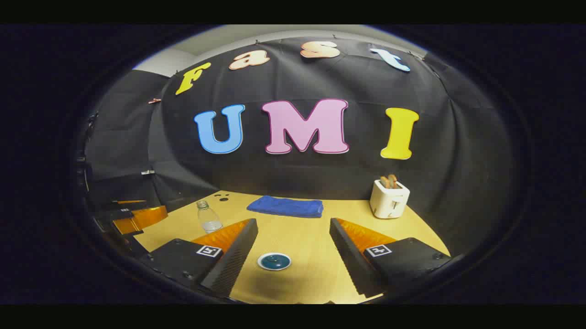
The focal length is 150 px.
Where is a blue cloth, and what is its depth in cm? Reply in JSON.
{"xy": [286, 206], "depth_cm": 68.4}
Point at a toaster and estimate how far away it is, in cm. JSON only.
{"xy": [389, 198], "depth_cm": 50.0}
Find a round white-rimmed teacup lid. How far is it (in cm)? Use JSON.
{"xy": [274, 261], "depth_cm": 33.5}
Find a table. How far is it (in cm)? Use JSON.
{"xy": [293, 228], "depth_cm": 53.8}
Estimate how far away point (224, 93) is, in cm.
61.1
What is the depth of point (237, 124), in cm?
65.6
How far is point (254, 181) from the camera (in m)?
0.762
